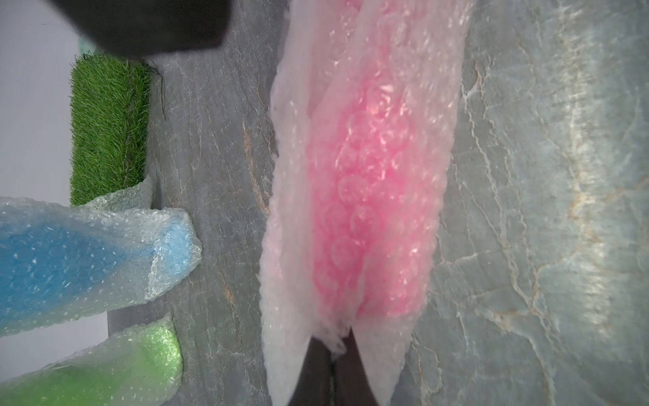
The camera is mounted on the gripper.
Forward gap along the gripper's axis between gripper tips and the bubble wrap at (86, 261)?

102 millimetres more.

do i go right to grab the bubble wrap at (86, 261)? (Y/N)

N.

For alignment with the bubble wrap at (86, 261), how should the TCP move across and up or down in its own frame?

The gripper should go 223 millimetres to the left and 54 millimetres down.

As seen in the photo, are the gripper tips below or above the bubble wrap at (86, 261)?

In the photo, the gripper tips are below the bubble wrap at (86, 261).

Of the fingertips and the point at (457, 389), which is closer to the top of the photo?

The fingertips are closer to the top edge than the point at (457, 389).

